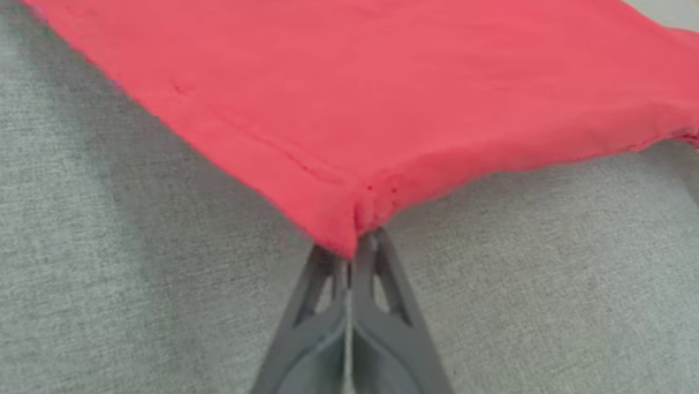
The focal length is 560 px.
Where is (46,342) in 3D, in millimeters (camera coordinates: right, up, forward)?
(-74, -36, 134)

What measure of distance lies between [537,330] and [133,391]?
0.144 metres

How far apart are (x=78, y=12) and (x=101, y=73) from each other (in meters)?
0.022

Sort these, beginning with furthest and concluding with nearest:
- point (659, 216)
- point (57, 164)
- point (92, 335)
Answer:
point (659, 216) → point (57, 164) → point (92, 335)

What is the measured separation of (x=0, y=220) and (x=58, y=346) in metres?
0.037

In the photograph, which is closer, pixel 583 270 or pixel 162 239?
pixel 162 239

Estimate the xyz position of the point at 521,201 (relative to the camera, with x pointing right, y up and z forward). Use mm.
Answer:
(76, -2, 245)

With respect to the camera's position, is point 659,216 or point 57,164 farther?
point 659,216

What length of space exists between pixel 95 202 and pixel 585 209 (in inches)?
8.39

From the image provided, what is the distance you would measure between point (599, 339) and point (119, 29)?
0.698 feet

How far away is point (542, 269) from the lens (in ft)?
0.747

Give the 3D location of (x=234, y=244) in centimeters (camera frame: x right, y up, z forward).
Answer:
(-3.5, -1.5, 17.1)

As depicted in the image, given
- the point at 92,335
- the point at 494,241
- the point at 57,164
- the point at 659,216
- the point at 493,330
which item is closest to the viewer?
the point at 92,335

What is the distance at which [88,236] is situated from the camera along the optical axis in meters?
0.152

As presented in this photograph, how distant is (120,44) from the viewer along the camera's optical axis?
0.181 m

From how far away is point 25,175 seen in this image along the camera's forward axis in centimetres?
15.4

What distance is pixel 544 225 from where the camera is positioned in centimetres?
24.4

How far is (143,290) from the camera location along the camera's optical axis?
0.151 metres

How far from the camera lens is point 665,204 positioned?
0.298 meters

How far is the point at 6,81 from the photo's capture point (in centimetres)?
16.7

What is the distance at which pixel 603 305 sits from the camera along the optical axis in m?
0.233

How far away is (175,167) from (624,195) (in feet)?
0.738

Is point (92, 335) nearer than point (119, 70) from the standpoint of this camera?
Yes
